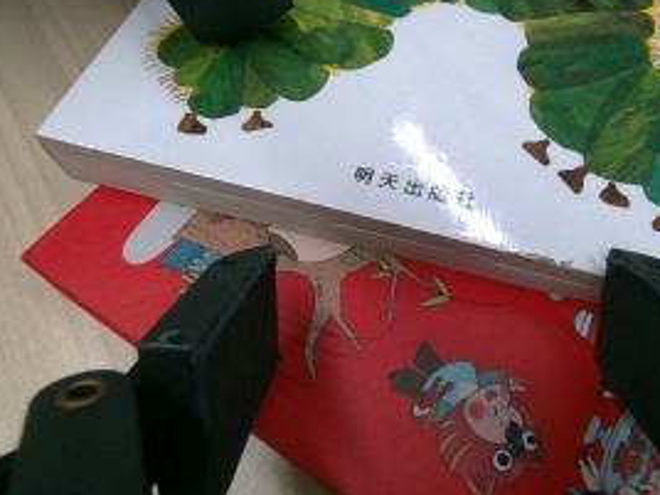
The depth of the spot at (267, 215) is 4.3 inches.
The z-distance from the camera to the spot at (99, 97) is 4.5 inches.
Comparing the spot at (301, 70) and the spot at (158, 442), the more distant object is the spot at (301, 70).
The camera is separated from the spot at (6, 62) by 6.8 inches.
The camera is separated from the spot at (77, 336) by 4.9 inches.
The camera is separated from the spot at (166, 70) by 4.6 inches.
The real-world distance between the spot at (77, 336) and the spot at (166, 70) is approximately 2.4 inches.
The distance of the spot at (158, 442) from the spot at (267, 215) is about 2.0 inches.
